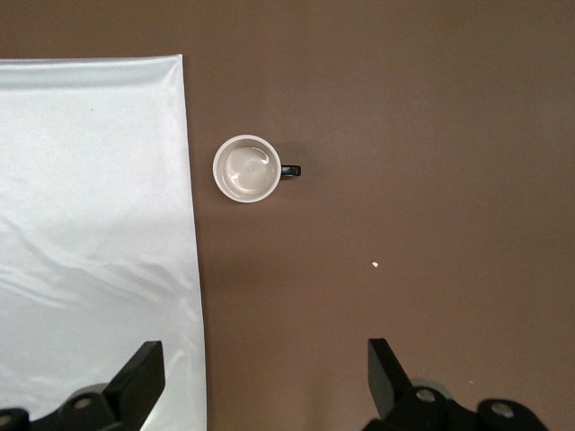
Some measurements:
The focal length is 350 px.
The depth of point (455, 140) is 58 cm.
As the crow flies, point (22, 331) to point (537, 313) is 91 cm.
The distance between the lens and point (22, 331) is 59 cm.
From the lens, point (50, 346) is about 59 cm away.
